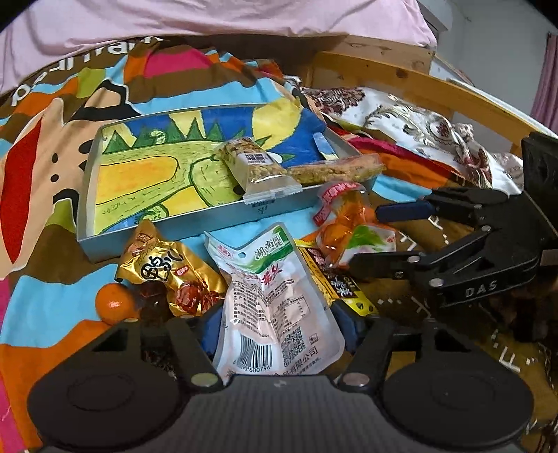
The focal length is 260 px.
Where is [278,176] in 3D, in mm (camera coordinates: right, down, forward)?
(-2, -63, 247)

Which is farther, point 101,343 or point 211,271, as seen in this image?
point 211,271

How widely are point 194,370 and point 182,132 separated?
1.283 ft

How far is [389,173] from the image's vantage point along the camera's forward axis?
34.4 centimetres

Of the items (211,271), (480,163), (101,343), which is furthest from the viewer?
(480,163)

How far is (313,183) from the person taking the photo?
27.7cm

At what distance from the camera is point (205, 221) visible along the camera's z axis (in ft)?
0.762

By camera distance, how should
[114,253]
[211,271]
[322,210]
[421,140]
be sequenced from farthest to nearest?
[421,140], [322,210], [114,253], [211,271]

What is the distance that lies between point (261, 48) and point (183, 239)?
722 mm

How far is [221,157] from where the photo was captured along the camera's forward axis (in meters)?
0.337

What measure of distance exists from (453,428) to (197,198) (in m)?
0.288

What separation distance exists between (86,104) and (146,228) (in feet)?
1.076

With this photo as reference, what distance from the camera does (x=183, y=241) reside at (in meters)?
0.236

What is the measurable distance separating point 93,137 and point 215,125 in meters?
0.208

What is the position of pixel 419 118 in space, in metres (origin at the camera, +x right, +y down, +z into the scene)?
(0.269, -0.239, 0.406)

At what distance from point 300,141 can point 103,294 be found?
0.355 m

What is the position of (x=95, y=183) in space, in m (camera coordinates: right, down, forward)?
(-0.237, -0.075, 0.262)

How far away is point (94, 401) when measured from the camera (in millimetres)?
40

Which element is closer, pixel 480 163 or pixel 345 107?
pixel 480 163

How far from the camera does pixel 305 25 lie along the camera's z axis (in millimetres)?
500

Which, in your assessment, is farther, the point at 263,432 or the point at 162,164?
the point at 162,164

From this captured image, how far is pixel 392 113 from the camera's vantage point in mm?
405

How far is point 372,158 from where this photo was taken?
0.900 feet
